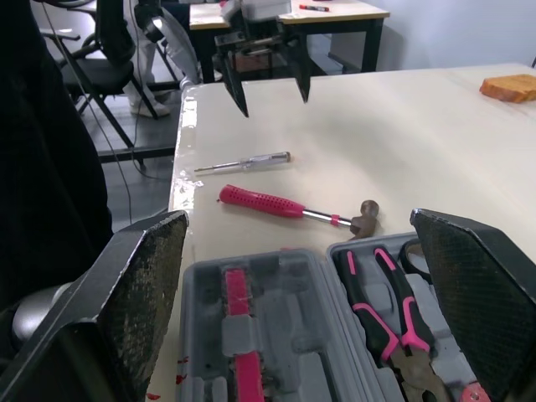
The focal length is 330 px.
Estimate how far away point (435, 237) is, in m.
0.089
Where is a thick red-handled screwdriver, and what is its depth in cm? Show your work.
Location: (265, 203)
Edge pixels: (220, 192), (350, 224)
Apparent span = sqrt((350 - 220)**2 + (224 - 192)**2) = 134 px
True span ~ 15.2 cm
Depth = focal length * true span / apparent span = 330 * 15.2 / 134 = 37.4 cm
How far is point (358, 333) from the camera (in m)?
0.236
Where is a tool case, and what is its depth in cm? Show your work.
Location: (304, 331)
Edge pixels: (181, 317), (398, 317)
Apparent span = 398 - 181 = 217 px
True span ~ 16.7 cm
Depth = focal length * true span / apparent span = 330 * 16.7 / 217 = 25.4 cm
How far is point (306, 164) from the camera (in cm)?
44.6
